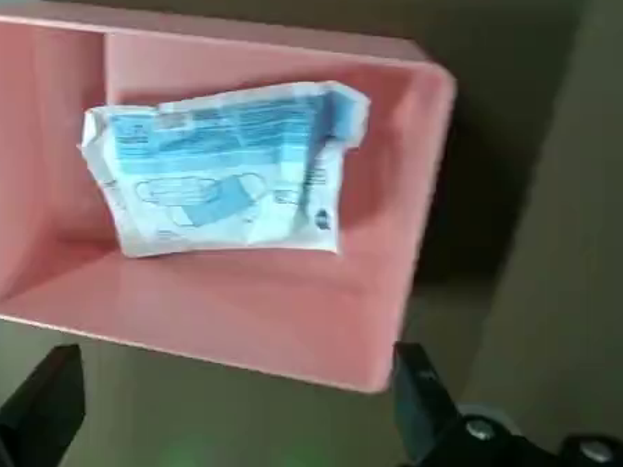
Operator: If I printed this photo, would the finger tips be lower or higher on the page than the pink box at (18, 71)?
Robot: lower
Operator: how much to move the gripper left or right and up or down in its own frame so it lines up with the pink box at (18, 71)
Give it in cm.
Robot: left 19.0 cm and up 9.3 cm
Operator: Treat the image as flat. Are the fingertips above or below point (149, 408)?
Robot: above
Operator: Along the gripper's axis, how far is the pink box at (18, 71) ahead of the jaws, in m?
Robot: 0.273 m
